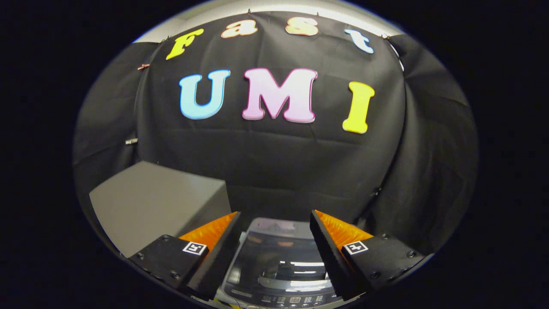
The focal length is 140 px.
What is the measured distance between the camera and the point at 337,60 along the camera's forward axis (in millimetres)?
391

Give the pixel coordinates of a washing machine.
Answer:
(279, 266)

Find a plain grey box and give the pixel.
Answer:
(158,201)
